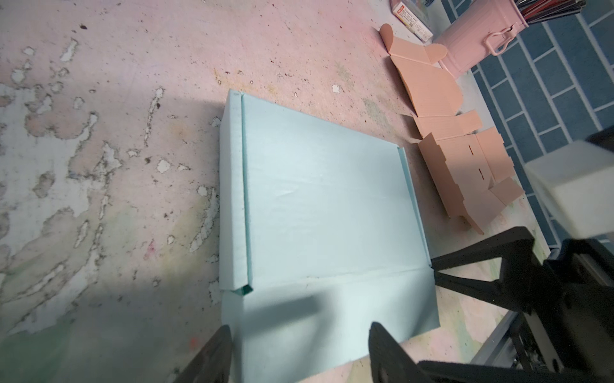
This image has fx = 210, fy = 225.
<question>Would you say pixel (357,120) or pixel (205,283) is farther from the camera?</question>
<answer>pixel (357,120)</answer>
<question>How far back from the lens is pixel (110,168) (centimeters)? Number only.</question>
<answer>12.0</answer>
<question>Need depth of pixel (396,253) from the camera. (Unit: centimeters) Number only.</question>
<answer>15.8</answer>
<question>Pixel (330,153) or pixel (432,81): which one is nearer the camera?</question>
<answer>pixel (330,153)</answer>
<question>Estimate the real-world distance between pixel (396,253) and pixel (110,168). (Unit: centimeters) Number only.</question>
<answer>18.7</answer>
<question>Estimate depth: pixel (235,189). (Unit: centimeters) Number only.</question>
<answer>11.0</answer>
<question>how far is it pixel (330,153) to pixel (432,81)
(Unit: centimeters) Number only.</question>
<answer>38.0</answer>
